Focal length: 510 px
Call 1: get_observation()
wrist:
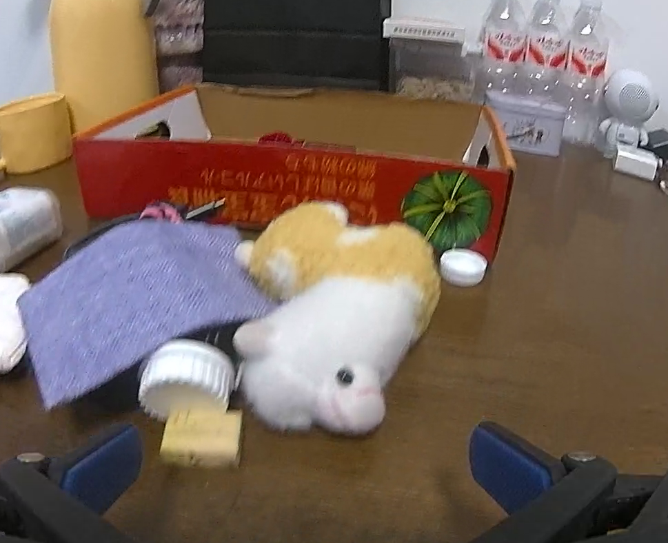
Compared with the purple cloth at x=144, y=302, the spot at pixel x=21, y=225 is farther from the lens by 0.099 m.
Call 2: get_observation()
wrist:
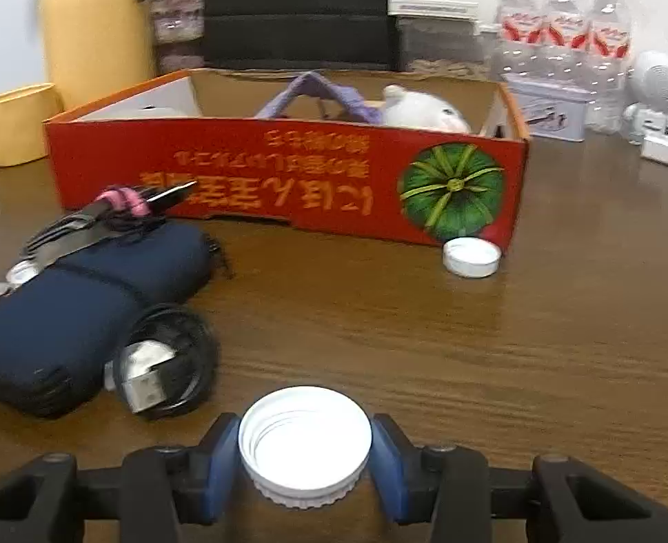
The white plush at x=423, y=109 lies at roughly 0.322 m from the camera.
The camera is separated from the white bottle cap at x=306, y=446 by 0.134 m.
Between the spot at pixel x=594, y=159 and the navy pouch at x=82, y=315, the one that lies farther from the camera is the spot at pixel x=594, y=159.
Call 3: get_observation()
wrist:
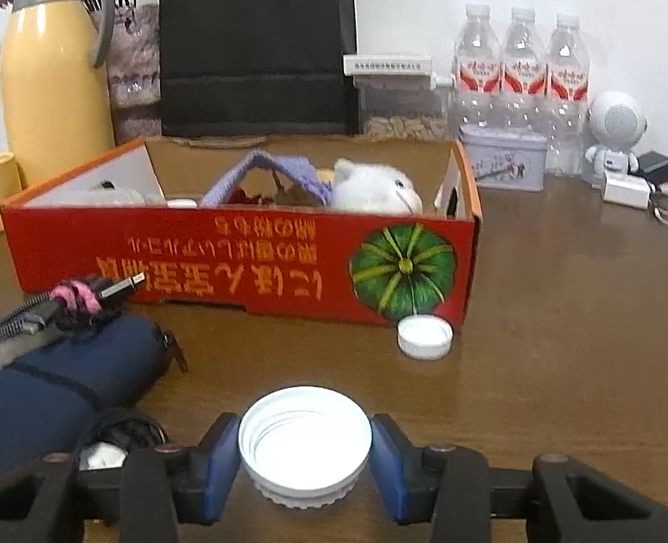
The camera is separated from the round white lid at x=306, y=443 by 0.132 m.
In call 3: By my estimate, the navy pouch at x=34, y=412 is 0.188 m from the camera.
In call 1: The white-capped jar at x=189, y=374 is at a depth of 0.189 m.
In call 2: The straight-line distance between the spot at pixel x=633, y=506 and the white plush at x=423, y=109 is 0.293 m.
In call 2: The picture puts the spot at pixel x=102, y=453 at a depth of 0.162 m.
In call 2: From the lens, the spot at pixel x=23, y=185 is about 0.419 m away.
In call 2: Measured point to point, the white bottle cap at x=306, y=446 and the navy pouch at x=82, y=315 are 0.116 m apart.
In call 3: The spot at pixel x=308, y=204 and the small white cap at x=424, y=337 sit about 0.129 m from each other.
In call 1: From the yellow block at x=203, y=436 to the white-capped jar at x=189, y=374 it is 0.026 m.
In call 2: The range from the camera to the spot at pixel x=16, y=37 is 0.807 m.
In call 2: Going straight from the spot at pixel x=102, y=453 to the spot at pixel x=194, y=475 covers 0.094 m.
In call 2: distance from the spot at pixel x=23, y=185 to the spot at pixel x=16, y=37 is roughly 0.644 m
